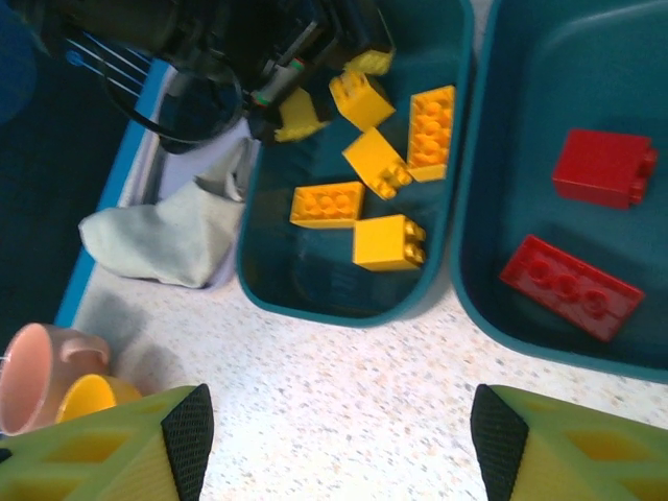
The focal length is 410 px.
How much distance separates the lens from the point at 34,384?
476 mm

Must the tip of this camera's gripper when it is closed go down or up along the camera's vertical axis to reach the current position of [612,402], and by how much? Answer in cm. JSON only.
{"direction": "down", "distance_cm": 4.6}

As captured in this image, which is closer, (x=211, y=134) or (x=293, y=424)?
(x=293, y=424)

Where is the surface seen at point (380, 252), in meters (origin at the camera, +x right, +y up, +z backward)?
(0.031, 0.002, -0.284)

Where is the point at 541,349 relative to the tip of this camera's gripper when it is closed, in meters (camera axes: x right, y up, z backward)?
(0.094, -0.009, -0.095)

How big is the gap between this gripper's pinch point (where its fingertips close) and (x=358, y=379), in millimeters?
222

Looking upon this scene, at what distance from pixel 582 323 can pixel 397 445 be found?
0.144 metres

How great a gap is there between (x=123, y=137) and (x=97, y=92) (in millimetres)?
70

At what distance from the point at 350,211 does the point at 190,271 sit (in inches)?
7.38

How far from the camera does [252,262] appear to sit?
12.55 inches

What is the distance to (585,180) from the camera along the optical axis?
225 millimetres

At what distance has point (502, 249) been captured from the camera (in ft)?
0.866

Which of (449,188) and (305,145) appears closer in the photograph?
(449,188)

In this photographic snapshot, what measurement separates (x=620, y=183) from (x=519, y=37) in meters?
0.128

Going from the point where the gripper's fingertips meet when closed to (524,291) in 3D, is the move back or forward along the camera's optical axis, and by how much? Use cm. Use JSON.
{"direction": "forward", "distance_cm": 14.3}

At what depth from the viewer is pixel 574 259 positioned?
8.82 inches

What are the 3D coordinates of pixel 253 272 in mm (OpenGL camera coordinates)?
(-63, -14, -314)

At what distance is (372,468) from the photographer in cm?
28.4

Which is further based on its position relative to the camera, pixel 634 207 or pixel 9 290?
pixel 9 290

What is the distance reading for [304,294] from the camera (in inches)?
13.49

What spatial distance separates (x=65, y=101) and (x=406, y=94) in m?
0.497

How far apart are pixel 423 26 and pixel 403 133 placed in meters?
0.081

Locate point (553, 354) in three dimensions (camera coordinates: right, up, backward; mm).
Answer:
(99, -45, -185)

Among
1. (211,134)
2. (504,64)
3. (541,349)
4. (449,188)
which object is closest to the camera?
(541,349)

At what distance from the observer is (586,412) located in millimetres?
74

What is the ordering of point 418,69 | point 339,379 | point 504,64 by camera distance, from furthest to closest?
1. point 418,69
2. point 339,379
3. point 504,64

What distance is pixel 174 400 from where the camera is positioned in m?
0.080
